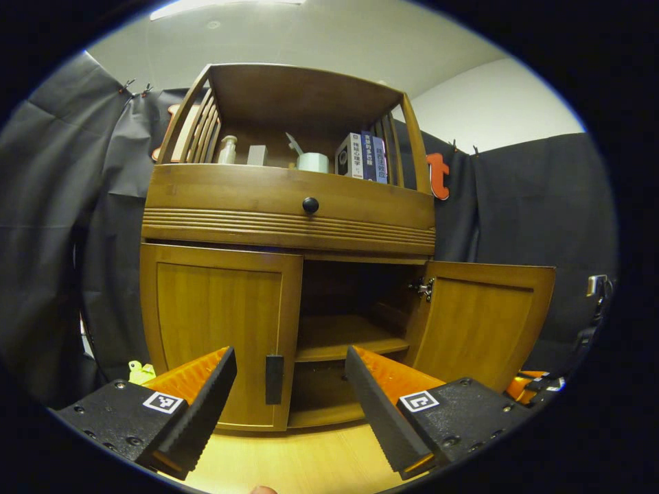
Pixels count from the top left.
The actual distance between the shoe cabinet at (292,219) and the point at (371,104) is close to 21.7 inches.
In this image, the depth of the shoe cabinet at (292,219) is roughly 12.6 inches.
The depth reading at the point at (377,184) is 14.4 inches.
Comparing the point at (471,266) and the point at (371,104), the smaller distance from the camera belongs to the point at (471,266).
